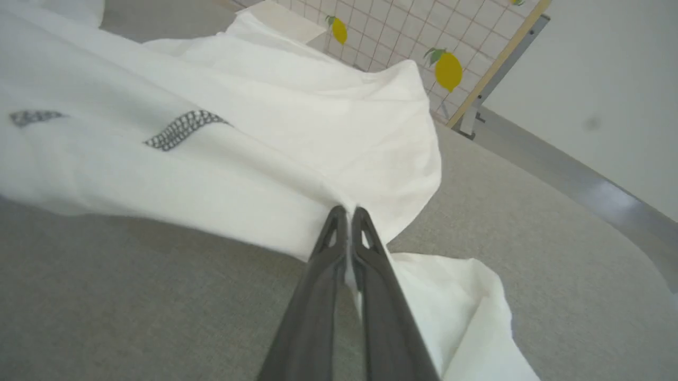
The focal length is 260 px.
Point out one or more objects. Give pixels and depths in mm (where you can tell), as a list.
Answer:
- fabric (296, 201): 116 mm
- metal frame post (514, 56)

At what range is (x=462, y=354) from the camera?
153 millimetres

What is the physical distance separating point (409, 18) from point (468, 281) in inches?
27.67

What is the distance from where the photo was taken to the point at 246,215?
0.111 metres

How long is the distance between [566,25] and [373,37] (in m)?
0.498

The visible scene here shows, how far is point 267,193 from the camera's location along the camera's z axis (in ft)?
0.378

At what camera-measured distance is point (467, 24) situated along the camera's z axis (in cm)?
60.9

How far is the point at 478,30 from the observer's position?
0.609 metres

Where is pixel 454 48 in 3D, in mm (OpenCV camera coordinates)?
(297, -361, 659)

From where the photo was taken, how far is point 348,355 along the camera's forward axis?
0.148 m

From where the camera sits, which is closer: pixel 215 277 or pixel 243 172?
pixel 243 172

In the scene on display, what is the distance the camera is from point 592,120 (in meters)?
0.755

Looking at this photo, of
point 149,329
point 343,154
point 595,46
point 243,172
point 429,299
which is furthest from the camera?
point 595,46

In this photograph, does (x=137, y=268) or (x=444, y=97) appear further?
(x=444, y=97)

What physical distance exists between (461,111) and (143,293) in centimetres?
82.4

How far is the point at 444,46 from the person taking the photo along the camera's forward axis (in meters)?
0.666

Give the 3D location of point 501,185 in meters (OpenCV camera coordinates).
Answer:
(0.171, -0.004, 0.273)

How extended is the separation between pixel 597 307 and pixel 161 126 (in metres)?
0.349
